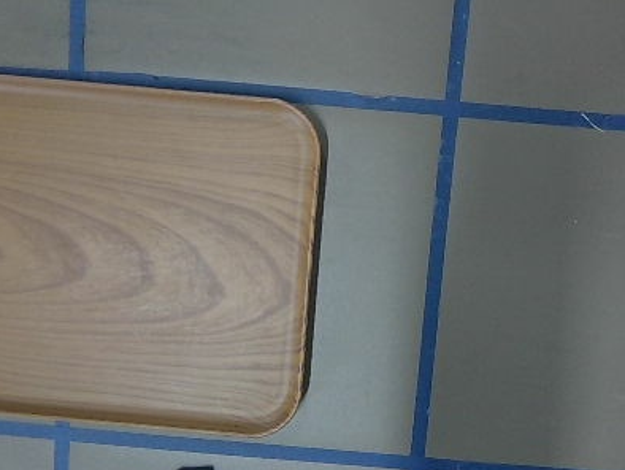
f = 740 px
How far from the camera would you say pixel <256, 462> is? Give it in cm. Reply in plain English.
It's 51.3 cm away.
What's the spatial distance between pixel <151, 140> and pixel <600, 361>? Give it in cm. Reply in plain English.
33.1 cm or so.
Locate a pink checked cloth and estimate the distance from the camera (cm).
This photo doesn't show any pink checked cloth.
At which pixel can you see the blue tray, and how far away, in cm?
I can't find the blue tray in this picture.
Locate the tray and estimate the distance from the camera (cm).
<89, 250>, 50.2 cm
